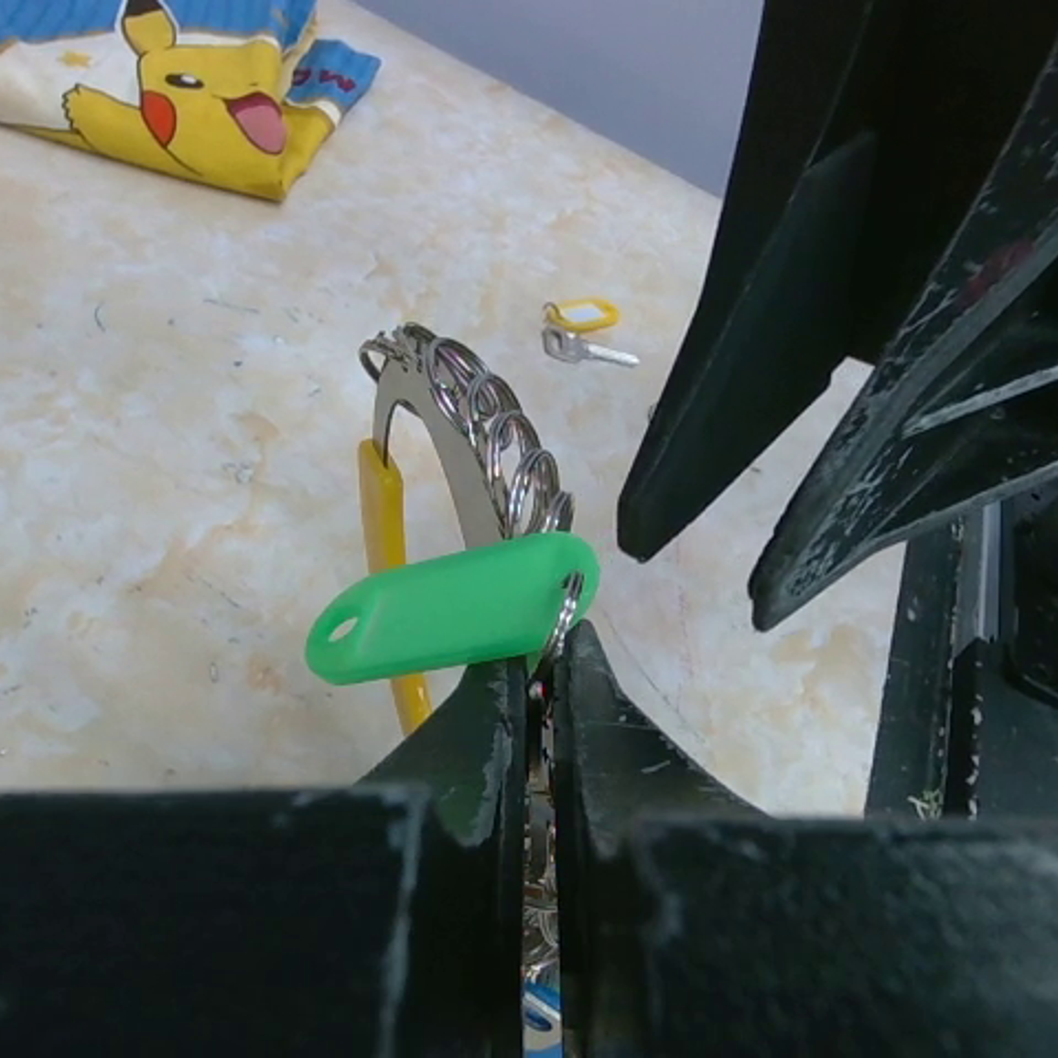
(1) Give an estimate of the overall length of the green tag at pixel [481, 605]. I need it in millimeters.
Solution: 45 millimeters
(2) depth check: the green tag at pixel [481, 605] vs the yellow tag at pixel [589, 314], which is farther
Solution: The yellow tag
